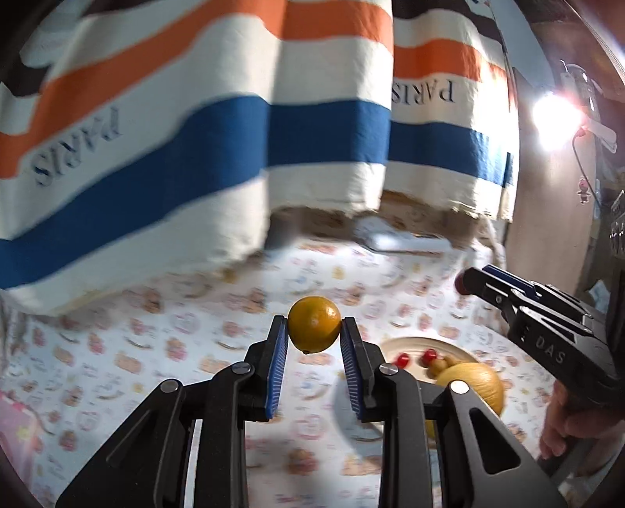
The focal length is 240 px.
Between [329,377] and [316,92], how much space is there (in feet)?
1.055

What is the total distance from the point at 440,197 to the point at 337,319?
24.8cm

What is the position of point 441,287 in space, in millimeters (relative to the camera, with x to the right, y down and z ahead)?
(229, 46, 377)

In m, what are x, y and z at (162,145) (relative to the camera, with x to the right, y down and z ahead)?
(-0.118, -0.091, 0.148)

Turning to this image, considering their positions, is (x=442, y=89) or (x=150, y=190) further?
(x=442, y=89)

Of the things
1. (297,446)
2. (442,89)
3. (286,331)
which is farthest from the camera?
(442,89)

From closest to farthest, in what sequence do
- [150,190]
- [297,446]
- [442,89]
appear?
[150,190] → [297,446] → [442,89]

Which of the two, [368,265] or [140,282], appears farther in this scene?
[368,265]

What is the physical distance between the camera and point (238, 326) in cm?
28.5

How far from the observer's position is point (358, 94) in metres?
0.180

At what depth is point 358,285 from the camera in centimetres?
31.6

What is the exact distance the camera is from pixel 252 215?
0.529ft

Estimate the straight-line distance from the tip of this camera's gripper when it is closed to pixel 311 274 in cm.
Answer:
15.8

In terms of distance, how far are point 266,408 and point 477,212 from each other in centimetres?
33.6

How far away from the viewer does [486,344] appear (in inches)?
14.56

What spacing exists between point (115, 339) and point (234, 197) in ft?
0.908

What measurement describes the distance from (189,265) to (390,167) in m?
0.307

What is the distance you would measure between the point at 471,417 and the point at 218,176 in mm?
174

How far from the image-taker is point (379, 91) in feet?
0.613

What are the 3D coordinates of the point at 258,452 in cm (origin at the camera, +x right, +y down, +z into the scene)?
(-5.1, 18.1, 16.9)

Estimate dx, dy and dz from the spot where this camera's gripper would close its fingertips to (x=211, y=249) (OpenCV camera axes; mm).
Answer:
(-65, -42, 17)

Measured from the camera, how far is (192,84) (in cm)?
11.9

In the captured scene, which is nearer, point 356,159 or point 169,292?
point 356,159

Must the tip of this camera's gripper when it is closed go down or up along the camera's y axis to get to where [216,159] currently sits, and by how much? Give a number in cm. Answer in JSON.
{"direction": "up", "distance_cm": 9.8}

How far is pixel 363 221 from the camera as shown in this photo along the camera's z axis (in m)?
0.404

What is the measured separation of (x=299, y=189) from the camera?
23.1cm

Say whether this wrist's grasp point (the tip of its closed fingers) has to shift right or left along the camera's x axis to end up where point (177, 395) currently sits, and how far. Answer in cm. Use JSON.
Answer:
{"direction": "left", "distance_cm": 4.4}
